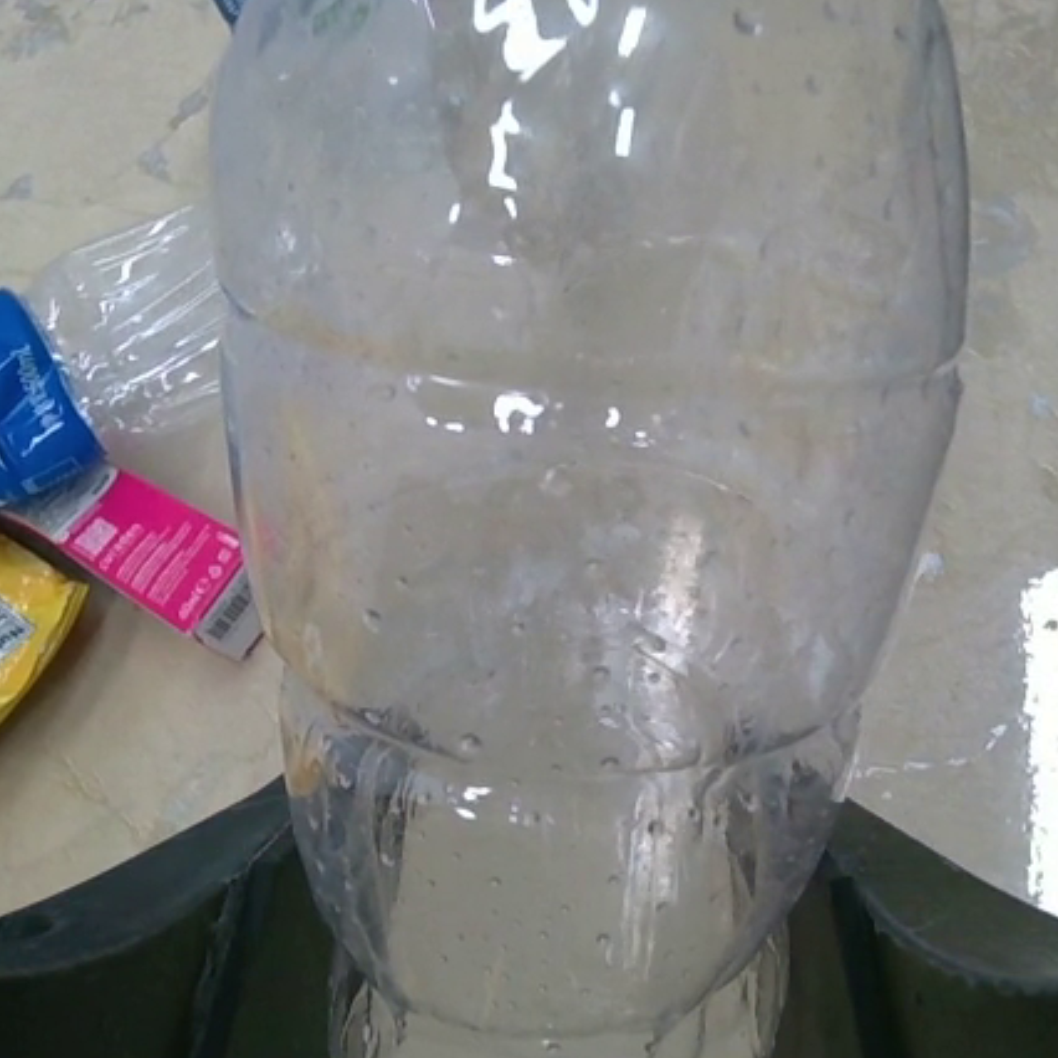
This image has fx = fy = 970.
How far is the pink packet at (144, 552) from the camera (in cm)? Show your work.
True size ≈ 3.6 cm
Edges: (121, 591), (178, 498)
Size in the image = √((178 − 121)² + (591 − 498)²) = 109 px
Depth = focal length × true size / size in the image = 970 × 3.6 / 109 = 32.0 cm
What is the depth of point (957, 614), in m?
0.301
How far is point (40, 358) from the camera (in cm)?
31.8
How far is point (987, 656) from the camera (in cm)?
29.4
